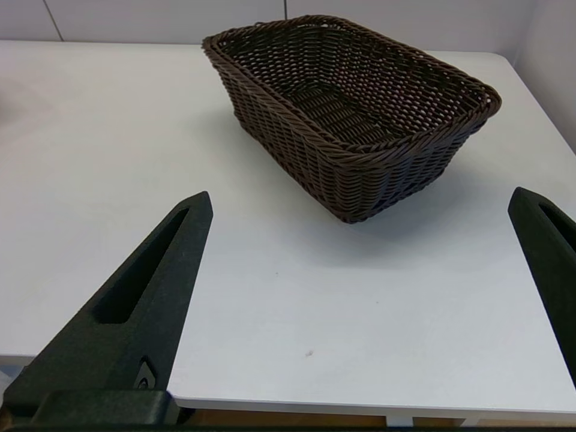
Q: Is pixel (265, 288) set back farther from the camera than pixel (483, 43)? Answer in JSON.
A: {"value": false}
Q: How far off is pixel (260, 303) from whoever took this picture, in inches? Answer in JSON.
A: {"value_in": 11.3}
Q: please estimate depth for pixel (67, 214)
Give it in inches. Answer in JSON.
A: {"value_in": 14.6}
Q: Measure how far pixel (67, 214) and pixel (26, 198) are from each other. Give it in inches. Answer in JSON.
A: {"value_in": 2.1}
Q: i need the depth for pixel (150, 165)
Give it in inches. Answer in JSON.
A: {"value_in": 16.7}
